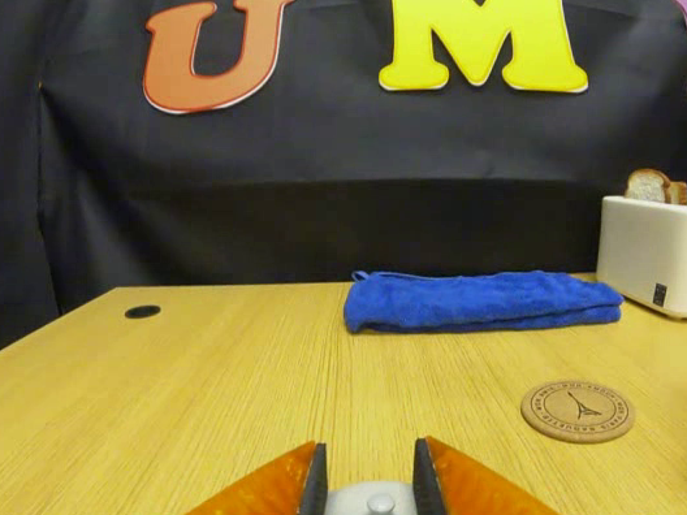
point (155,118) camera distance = 66 centimeters
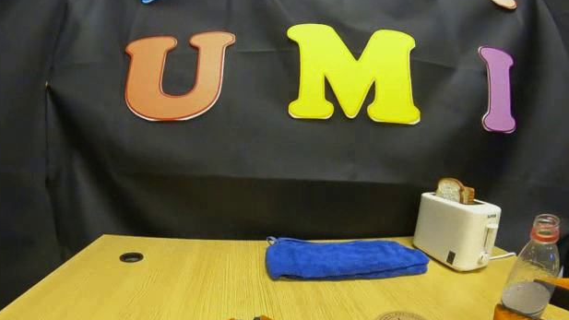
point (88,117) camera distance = 67 centimeters
